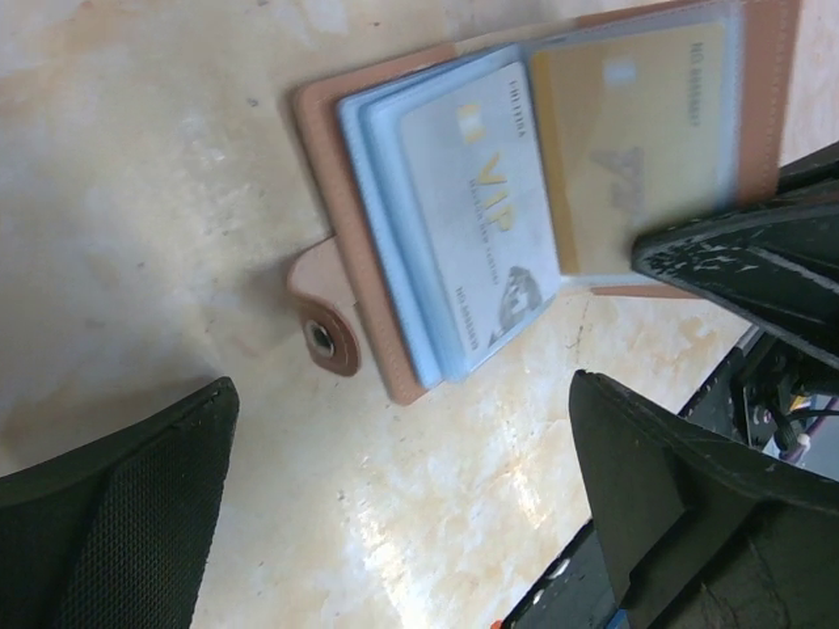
(1) How long is a straight line from the fingertips to the gold card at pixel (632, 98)? Tell me briefly.
Solution: My estimate: 0.114 meters.
